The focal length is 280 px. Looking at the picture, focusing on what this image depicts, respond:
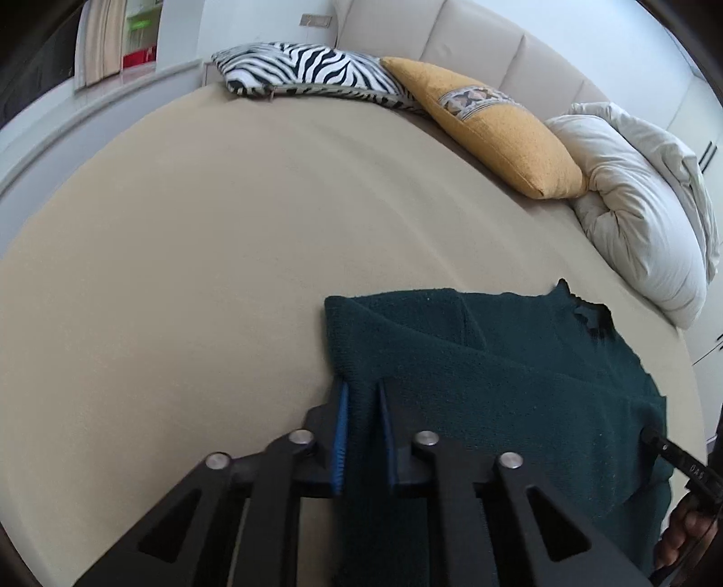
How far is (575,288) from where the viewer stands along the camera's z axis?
248 millimetres

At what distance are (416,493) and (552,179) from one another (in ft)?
1.379

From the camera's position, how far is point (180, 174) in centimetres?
16.8

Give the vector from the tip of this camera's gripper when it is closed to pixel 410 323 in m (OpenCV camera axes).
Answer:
(0.026, -0.027, 0.013)

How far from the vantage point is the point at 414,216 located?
0.211m

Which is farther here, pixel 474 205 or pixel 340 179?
pixel 474 205

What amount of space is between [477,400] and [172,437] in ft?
0.470

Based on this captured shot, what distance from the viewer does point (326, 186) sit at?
0.660 ft

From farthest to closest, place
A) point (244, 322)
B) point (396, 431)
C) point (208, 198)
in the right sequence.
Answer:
point (208, 198)
point (244, 322)
point (396, 431)

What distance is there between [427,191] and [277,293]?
18.4 centimetres

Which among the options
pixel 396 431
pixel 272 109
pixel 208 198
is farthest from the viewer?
pixel 272 109

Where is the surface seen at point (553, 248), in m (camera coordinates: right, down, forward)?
(0.244, -0.078, 0.282)

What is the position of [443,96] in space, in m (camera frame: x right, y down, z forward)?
(0.136, -0.352, 0.338)

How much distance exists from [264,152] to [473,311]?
22.0 centimetres

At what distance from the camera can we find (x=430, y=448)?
69mm

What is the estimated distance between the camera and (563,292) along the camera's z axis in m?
0.216

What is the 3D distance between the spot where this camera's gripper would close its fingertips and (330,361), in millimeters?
18

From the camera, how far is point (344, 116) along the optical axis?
12.32 inches

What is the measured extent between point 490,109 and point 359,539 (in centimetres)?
50.9

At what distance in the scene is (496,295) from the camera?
0.181 meters

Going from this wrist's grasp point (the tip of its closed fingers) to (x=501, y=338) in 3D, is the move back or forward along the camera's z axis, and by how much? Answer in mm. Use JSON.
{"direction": "forward", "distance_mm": 28}

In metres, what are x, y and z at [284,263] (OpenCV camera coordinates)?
(-0.044, -0.026, 0.150)

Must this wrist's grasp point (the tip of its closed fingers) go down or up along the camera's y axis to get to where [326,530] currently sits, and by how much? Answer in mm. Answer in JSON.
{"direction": "down", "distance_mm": 55}

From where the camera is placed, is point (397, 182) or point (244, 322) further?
point (397, 182)

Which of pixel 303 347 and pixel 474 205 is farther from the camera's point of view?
pixel 474 205

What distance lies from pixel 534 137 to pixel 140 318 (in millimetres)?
497

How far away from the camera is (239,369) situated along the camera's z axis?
0.112 meters
